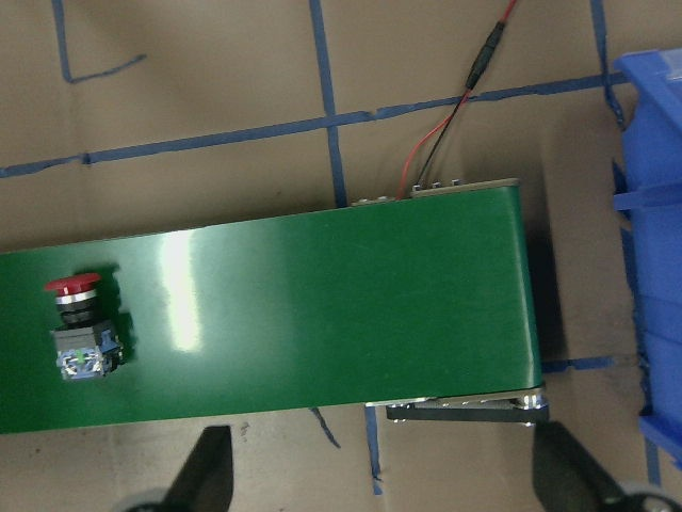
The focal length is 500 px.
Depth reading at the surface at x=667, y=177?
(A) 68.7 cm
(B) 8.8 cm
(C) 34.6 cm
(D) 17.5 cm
(C) 34.6 cm
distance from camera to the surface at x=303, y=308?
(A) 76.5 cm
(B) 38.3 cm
(B) 38.3 cm
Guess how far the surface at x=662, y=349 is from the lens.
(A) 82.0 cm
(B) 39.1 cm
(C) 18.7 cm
(B) 39.1 cm
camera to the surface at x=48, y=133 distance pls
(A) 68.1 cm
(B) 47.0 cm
(B) 47.0 cm
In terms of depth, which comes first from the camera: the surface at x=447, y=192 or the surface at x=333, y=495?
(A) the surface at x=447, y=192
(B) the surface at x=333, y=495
(A) the surface at x=447, y=192
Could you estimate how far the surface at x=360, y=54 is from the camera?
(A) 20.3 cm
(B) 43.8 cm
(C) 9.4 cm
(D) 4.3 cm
(B) 43.8 cm
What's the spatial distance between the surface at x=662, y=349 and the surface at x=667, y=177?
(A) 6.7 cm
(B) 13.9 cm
(B) 13.9 cm
